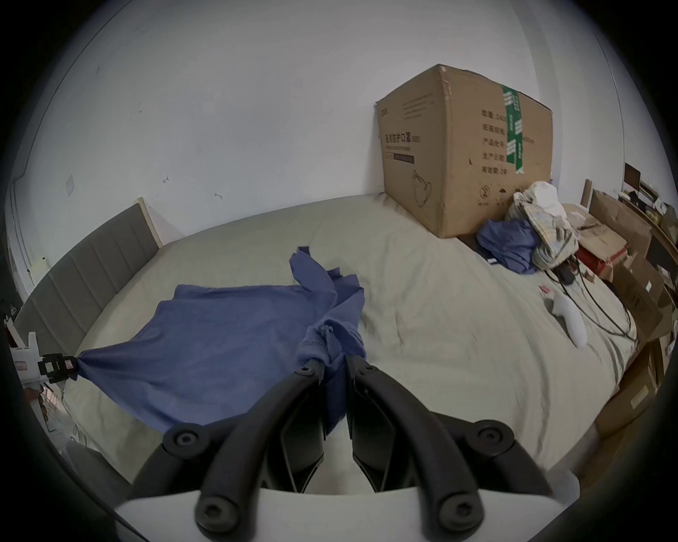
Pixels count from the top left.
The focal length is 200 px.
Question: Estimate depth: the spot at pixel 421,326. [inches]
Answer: 12.2 inches

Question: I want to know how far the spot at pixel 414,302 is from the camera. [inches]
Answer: 14.0 inches

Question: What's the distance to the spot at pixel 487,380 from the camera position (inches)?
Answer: 8.1 inches

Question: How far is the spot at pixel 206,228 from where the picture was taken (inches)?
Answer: 41.8 inches

